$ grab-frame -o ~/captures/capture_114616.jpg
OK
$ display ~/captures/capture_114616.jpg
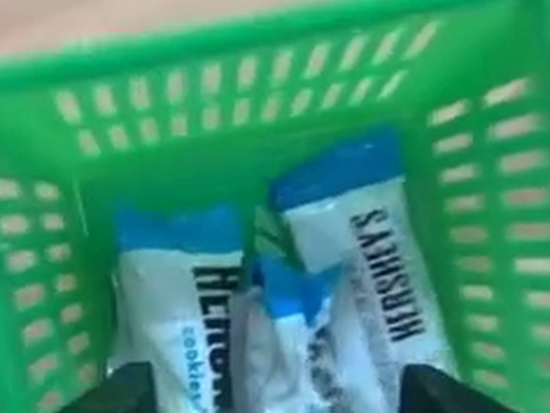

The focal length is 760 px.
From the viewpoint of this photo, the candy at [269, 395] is 16.2 cm away.
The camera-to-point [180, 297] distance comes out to 16.6 cm.
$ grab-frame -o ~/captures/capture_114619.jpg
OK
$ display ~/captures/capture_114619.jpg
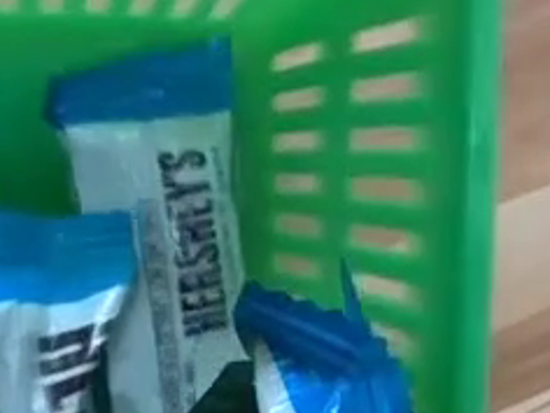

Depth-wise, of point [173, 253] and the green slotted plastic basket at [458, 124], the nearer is the green slotted plastic basket at [458, 124].
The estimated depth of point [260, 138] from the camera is 13.7 cm.
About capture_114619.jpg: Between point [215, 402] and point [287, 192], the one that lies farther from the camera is point [287, 192].
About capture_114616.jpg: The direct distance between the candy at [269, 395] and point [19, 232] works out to 6.3 cm.
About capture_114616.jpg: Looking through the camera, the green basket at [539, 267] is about 16.2 cm away.
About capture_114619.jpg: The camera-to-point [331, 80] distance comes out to 11.9 cm.
